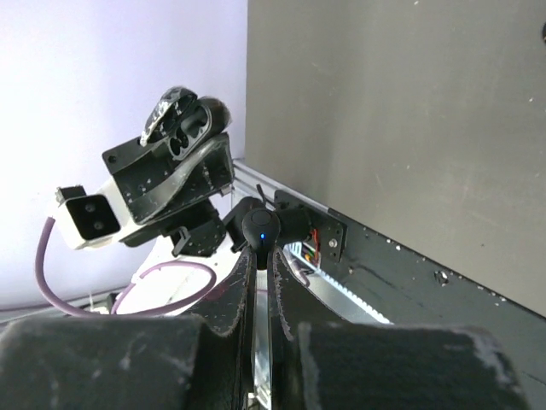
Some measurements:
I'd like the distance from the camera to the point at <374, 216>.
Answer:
approx. 18.8in
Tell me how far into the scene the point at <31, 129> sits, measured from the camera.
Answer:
approx. 23.4in
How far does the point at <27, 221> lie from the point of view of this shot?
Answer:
approx. 25.4in
